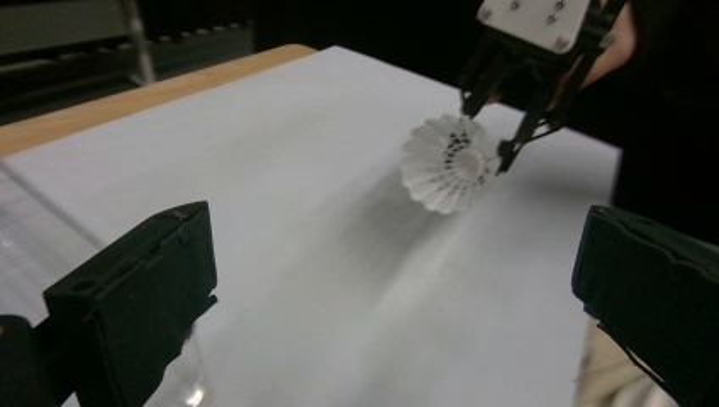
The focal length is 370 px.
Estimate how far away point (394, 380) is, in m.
0.229
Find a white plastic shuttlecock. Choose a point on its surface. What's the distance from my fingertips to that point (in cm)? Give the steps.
Where the fingertips would meet: pixel (393, 224), depth ≈ 11.2 cm
White plastic shuttlecock: pixel (450, 160), depth ≈ 25.3 cm
Ahead = object depth - fingertip depth = 25.3 - 11.2 = 14.1 cm
Right of the fingertips ≈ 5.3 cm
Down from the fingertips ≈ -3.6 cm
Distance = √(ahead² + right² + down²) = √(14.1² + 5.3² + (-3.6)²) = 15.5 cm
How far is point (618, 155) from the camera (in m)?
0.512
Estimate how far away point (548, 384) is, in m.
0.241
